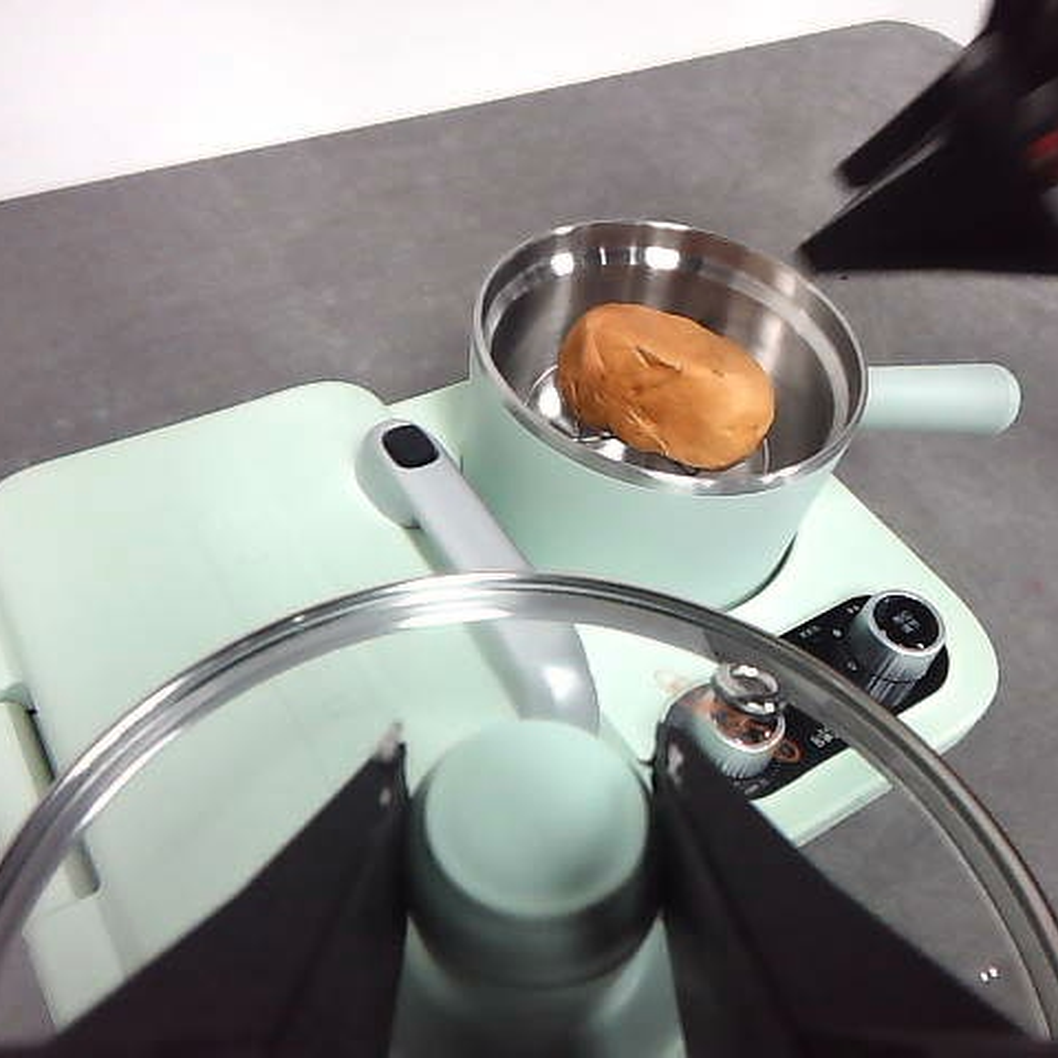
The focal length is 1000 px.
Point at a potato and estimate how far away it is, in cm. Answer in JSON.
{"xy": [644, 375], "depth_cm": 38.7}
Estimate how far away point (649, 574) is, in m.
0.383
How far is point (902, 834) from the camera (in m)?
0.424
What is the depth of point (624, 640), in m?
0.400
